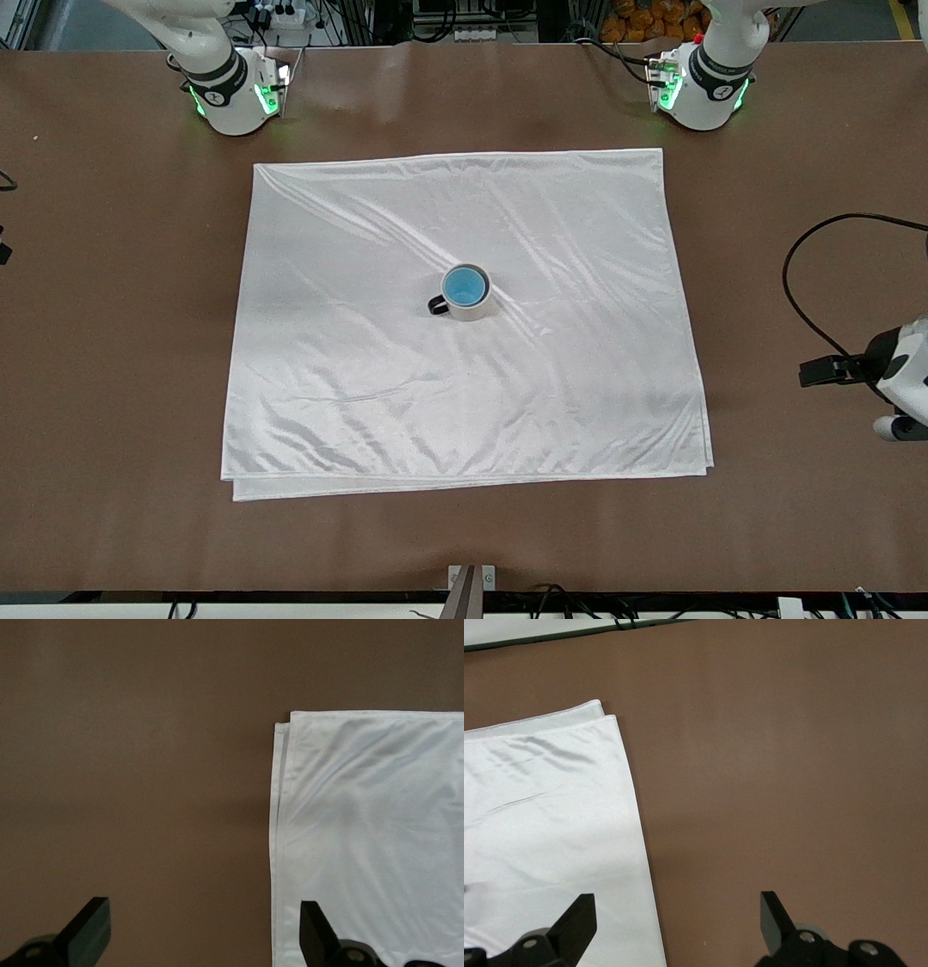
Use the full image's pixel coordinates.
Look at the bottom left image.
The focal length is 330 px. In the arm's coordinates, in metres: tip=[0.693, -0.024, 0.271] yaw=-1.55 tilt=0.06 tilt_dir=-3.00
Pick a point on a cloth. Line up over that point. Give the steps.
Cloth: pixel (389, 839)
Where the gripper would land: (216, 810)
Error right in the picture ≈ 0.237 m
Error up in the picture ≈ -0.046 m
Picture right, in the arm's axes = (cos(yaw), sin(yaw)) = (cos(-1.55), sin(-1.55)) = (0.021, -1.000)
Picture up, in the arm's axes = (-sin(yaw), cos(yaw)) = (1.000, 0.021)
Move = error right * picture right + error up * picture up = 0.237 * (0.021, -1.000) + (-0.046) * (1.000, 0.021) = (-0.041, -0.238) m
New position = tip + move = (0.693, -0.024) + (-0.041, -0.238) = (0.652, -0.262) m
Distance to move = sqrt((-0.041)^2 + (-0.238)^2) = 0.242 m
Lined up already (within 0.02 m)? 0.242 >= 0.02, so no
